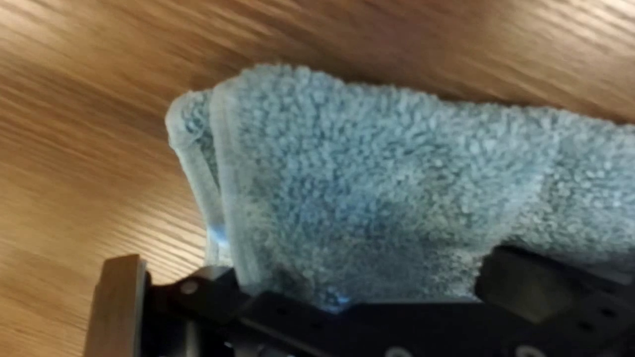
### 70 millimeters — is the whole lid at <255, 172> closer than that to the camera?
No whole lid in view.

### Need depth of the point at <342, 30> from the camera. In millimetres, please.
About 103 millimeters.

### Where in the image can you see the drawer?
No drawer in view.

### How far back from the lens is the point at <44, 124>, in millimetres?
About 124 millimeters.

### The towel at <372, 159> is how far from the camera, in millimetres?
About 112 millimeters.

